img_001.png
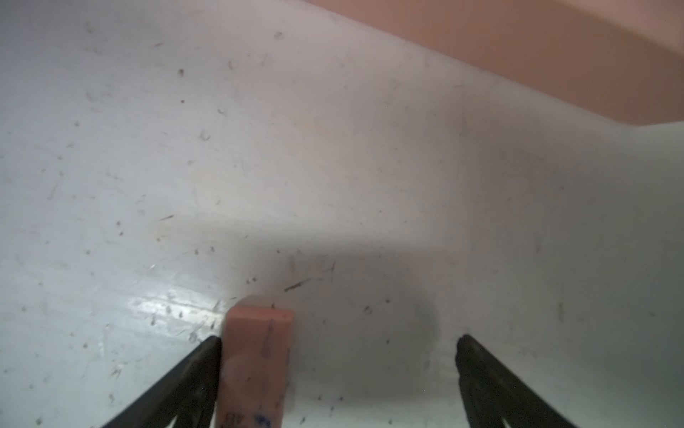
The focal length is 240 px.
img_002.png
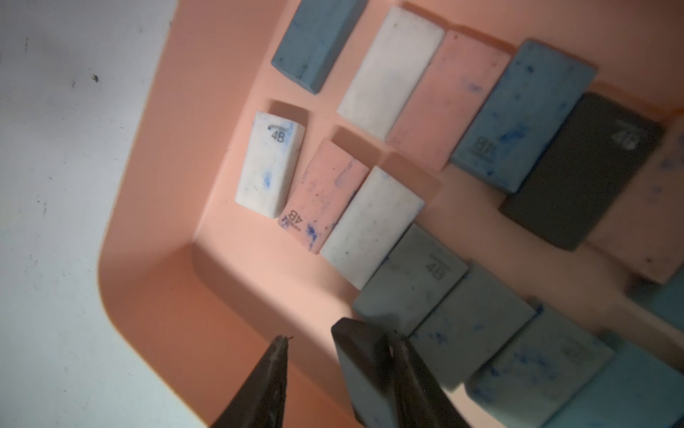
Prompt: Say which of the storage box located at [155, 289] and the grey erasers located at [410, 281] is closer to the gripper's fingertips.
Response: grey erasers

